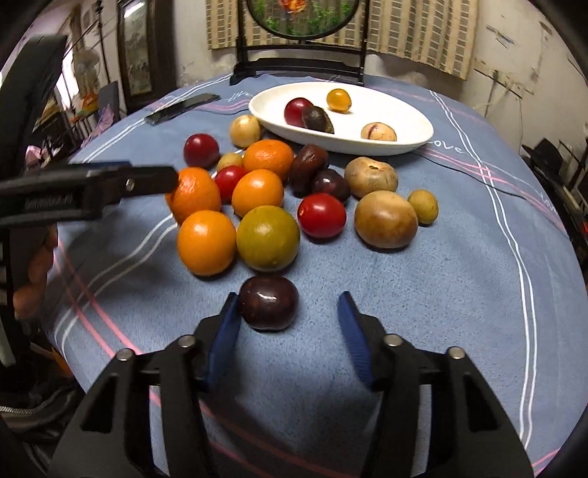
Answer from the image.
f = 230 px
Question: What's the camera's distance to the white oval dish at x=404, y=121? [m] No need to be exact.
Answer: 0.28 m

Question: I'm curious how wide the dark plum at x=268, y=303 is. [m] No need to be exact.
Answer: 0.03 m

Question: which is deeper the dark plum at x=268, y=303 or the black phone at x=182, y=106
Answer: the black phone

